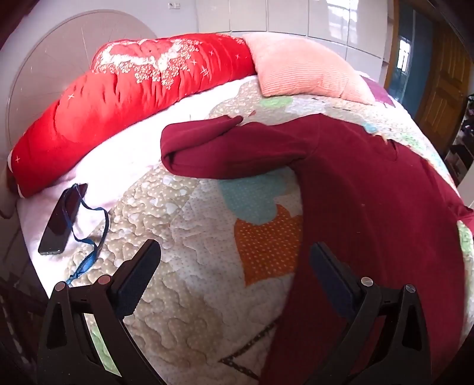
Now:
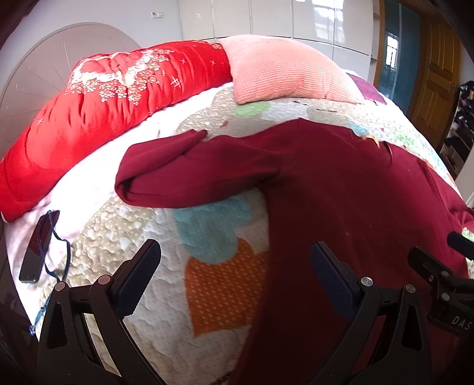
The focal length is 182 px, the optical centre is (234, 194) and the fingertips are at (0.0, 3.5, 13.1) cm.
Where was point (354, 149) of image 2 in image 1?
[365, 144]
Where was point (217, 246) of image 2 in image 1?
[260, 210]
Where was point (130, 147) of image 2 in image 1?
[168, 126]
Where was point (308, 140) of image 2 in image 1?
[328, 132]
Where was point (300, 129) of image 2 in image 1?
[320, 122]
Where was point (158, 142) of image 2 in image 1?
[197, 123]
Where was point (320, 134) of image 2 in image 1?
[337, 128]
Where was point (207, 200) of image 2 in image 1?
[246, 174]
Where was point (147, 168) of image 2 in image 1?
[189, 144]
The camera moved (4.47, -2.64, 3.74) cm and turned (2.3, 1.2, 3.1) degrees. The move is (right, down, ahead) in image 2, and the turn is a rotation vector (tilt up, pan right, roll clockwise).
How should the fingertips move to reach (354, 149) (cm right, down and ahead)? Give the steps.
Match in image 1: (365, 144)
Lens distortion: too large to triangulate
Depth by eye ≈ 25.4 cm
Right of the camera ≈ 20.3 cm
Down from the camera ≈ -7.6 cm
Offset = (right, down, depth) - fingertips = (20.3, -7.6, 25.4) - (0.0, 3.5, 13.1) = (20.3, -11.1, 12.3) cm
Between the fingers? no
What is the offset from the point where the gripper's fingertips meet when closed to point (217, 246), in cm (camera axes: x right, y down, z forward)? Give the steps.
Match in image 1: (260, 210)
Lens distortion: small
Without the rotation = (260, 210) rotated by (-2.3, -1.2, -3.1) degrees = (257, 216)
Parallax in x = 257 - 217 = 40 px
Pixels from centre = 257 - 234 = 23 px
Depth = (focal length * move right - pixels from centre * move ahead) / parallax = (182 * 4.47 - 23 * 3.74) / 40 = (813.54 - 86.02) / 40 = 727.52 / 40 = 18.2 cm
Right of the camera ≈ -1.7 cm
Down from the camera ≈ 5.4 cm
Offset = (right, down, depth) - fingertips = (-1.7, 5.4, 18.2) - (0.0, 3.5, 13.1) = (-1.7, 1.9, 5.1) cm
Between the fingers? no
